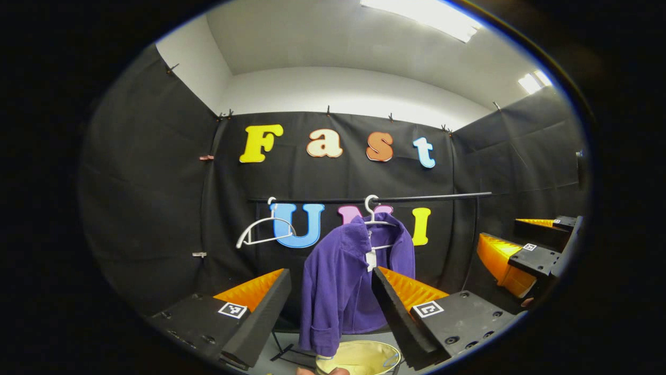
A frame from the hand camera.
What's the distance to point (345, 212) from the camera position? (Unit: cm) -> 102.4 cm
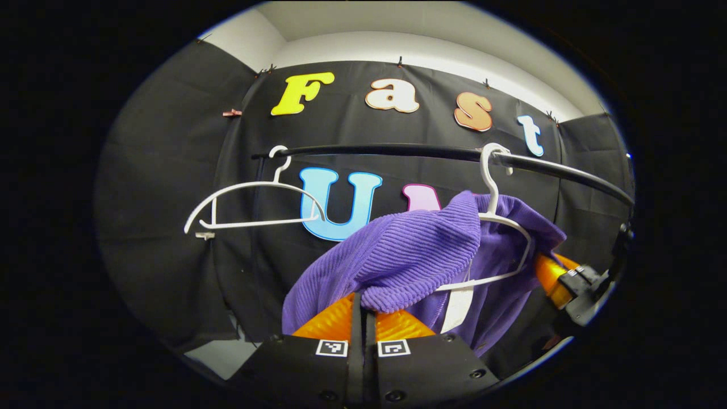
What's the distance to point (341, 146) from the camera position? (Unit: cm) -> 26.8 cm
